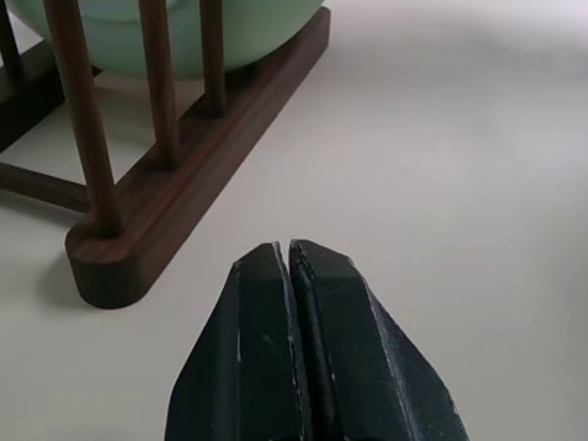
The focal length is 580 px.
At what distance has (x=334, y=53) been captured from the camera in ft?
1.025

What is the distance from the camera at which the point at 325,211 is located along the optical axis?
0.698 feet

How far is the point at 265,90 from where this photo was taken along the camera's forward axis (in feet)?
0.820

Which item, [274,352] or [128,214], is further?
[128,214]

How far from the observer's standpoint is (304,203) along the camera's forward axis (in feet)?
0.710

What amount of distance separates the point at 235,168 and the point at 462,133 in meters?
0.099

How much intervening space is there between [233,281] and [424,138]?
7.30 inches

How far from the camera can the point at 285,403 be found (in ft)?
0.204

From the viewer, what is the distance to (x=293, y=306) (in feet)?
0.256

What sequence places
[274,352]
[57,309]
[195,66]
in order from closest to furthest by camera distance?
[274,352]
[57,309]
[195,66]

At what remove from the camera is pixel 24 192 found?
20.2cm

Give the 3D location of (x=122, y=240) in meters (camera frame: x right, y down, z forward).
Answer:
(-0.052, 0.006, 0.170)

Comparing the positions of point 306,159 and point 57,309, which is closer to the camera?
point 57,309

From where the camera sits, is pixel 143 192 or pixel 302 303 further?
pixel 143 192

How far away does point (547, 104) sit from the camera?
276 mm

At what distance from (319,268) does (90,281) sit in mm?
106

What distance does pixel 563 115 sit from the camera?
268 millimetres

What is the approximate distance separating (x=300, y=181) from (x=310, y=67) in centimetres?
9.6

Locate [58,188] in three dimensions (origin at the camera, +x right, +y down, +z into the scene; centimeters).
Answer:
(-8.3, -1.1, 19.6)

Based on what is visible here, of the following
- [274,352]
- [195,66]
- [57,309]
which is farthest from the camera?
[195,66]

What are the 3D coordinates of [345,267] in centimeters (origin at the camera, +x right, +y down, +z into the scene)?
(0.7, 0.7, 8.4)

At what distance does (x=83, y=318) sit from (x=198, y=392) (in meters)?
0.118
